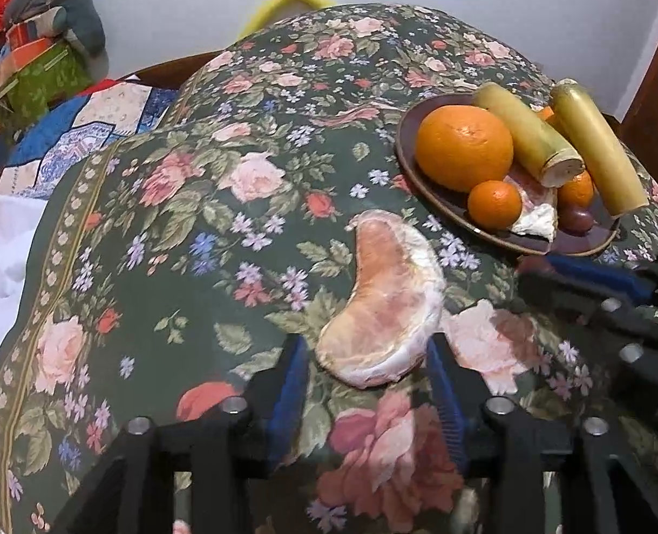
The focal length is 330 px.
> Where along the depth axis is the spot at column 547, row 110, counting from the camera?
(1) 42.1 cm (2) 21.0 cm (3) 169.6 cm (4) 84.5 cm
(2)
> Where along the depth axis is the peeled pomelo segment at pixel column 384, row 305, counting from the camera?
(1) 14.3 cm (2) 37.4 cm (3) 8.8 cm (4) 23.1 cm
(1)
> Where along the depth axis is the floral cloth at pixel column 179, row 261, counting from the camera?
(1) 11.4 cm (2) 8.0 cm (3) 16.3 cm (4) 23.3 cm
(3)
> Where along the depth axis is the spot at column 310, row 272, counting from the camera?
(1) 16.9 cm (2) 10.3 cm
(1)
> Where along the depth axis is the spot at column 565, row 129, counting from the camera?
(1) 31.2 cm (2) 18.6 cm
(2)
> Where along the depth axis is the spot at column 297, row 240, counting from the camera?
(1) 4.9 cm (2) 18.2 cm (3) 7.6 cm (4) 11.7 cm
(2)
